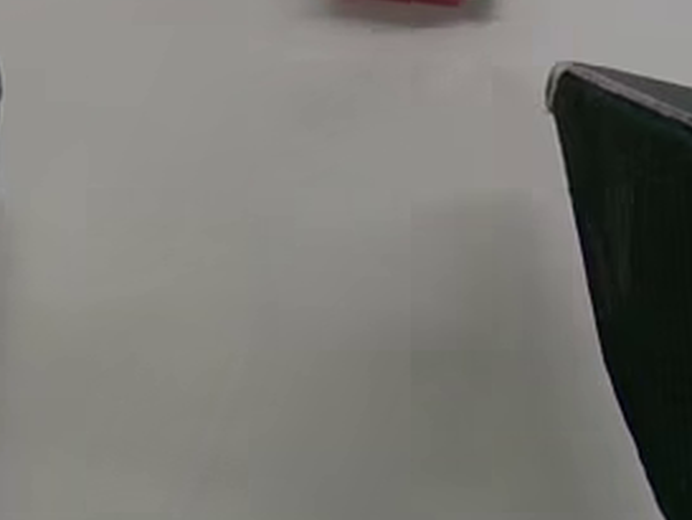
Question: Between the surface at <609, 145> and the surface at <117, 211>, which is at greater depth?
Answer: The surface at <117, 211>

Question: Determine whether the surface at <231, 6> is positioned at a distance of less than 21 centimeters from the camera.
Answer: Yes

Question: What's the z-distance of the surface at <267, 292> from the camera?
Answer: Around 10.7 centimeters

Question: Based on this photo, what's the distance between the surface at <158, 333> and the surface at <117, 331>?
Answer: Around 0.4 centimeters

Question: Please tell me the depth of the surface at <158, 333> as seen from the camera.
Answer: Around 10.4 centimeters

